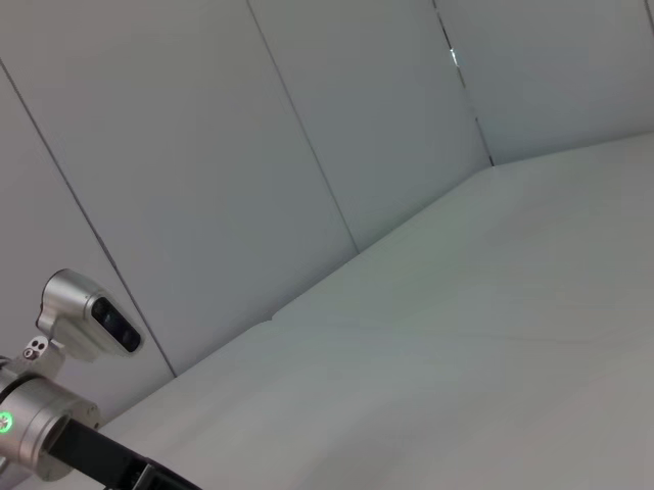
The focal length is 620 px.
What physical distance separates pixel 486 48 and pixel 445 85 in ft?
0.339

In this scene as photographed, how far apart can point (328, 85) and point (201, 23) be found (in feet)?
0.784

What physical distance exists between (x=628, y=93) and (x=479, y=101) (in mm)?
301

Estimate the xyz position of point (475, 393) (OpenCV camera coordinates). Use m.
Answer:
(0.119, 0.122, 0.519)

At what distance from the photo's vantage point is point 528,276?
69.2 centimetres

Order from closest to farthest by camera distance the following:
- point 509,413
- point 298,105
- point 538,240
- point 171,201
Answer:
point 509,413
point 538,240
point 171,201
point 298,105

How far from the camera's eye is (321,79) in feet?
3.560

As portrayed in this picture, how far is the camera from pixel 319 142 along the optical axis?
3.536 ft

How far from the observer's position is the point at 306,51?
3.514ft

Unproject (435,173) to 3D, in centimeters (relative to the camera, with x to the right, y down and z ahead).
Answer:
(20.2, -14.7, 121.7)

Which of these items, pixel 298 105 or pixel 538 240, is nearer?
pixel 538 240

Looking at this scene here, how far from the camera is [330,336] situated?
786 millimetres

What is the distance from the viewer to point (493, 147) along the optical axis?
1.264 meters

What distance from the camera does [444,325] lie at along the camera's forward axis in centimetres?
67.0

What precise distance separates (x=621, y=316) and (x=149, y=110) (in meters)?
0.695

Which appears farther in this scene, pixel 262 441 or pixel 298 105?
pixel 298 105

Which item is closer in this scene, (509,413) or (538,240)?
(509,413)

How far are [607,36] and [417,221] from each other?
0.423 meters

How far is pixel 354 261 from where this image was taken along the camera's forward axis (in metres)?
1.058

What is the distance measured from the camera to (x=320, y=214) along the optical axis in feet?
3.518

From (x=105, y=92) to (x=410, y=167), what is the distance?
1.839 feet

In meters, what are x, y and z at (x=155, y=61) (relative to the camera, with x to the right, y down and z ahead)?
(-0.263, -0.277, 0.928)

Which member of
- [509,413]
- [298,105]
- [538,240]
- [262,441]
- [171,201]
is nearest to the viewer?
[509,413]
